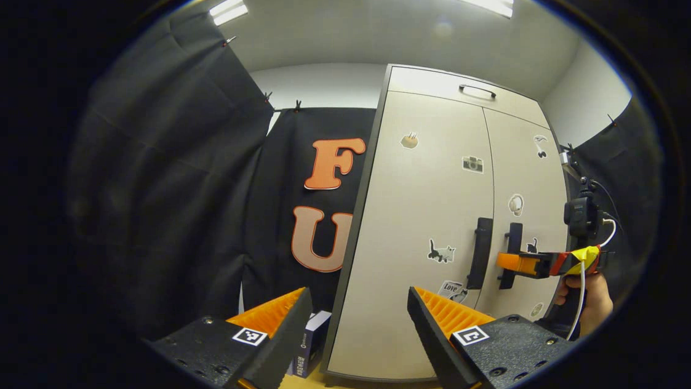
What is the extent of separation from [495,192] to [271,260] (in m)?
0.973

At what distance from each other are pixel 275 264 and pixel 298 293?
35.17 inches

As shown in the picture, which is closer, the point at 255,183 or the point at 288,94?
the point at 255,183

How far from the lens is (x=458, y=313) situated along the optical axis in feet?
0.272

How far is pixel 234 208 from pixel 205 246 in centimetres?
25.4

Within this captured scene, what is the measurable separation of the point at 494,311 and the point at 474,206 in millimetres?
267

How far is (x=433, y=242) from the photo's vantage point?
12.71 inches

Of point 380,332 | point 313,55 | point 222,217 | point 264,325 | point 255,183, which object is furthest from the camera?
point 313,55

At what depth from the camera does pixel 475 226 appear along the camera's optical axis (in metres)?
0.314

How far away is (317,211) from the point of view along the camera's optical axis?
912 mm

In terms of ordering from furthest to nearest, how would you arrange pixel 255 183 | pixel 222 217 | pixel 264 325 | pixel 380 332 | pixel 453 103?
1. pixel 255 183
2. pixel 222 217
3. pixel 453 103
4. pixel 380 332
5. pixel 264 325

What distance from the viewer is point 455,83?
0.426m

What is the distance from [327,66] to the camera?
1.714m

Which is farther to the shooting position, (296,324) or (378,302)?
(378,302)

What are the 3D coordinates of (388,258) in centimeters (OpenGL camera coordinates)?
(7.5, -13.1, -32.8)

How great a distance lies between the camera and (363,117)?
1021mm

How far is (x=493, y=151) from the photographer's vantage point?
13.68 inches

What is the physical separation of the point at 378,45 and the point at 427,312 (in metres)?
2.189

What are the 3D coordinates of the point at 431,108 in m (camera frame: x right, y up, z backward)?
(0.206, 0.240, -0.407)

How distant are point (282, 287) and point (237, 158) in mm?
751

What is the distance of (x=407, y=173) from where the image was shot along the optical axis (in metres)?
0.369

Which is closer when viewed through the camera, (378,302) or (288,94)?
(378,302)

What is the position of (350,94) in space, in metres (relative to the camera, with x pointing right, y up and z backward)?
(0.029, 1.024, -1.569)
